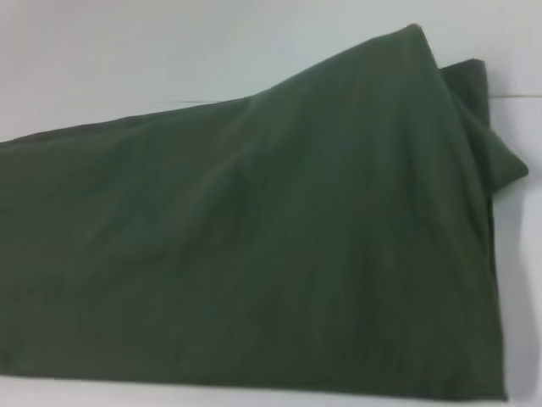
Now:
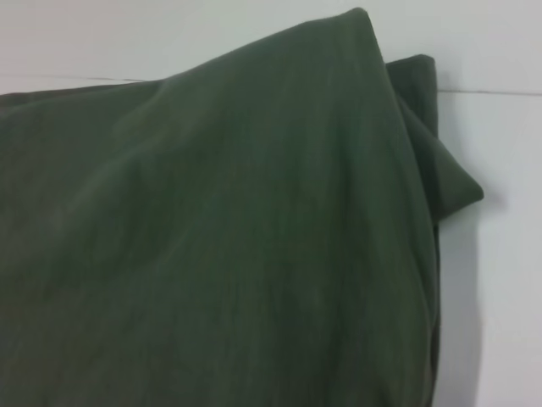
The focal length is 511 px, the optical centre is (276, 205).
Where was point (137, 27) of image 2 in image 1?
[220, 55]
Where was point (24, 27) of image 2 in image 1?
[127, 61]
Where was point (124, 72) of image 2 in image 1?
[210, 95]
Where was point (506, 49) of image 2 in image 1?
out of view
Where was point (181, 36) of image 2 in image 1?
[257, 61]
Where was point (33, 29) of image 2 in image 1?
[135, 62]
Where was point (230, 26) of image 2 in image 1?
[298, 50]
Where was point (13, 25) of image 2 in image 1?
[118, 60]
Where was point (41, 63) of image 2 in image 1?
[143, 91]
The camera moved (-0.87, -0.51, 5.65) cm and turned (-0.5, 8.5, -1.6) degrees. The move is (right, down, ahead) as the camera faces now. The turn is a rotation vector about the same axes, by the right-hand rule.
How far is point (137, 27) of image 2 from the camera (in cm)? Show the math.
Match in image 1: (220, 55)
Lens distortion: small
With the camera's turn undone = (220, 55) rotated by (0.5, -8.5, 1.6) degrees = (146, 43)
Shift in y = 43 - 27 = 16 px
Pixels from centre = 43 - 205 = -162 px
Depth = (focal length × move down - pixels from centre × move ahead) / shift = (511 × (-0.51) - (-162) × 5.65) / 16 = (-260.61 - (-915.3)) / 16 = 654.69 / 16 = 40.9 cm
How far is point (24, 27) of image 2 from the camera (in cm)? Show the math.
Match in image 1: (127, 61)
Lens distortion: small
With the camera's turn undone = (127, 61) rotated by (0.5, -8.5, 1.6) degrees = (44, 42)
Shift in x = 44 - 24 = 20 px
Pixels from centre = 44 - 276 = -232 px
Depth = (focal length × move right - pixels from centre × move ahead) / shift = (511 × (-0.87) - (-232) × 5.65) / 20 = (-444.57 - (-1310.8)) / 20 = 866.23 / 20 = 43.3 cm
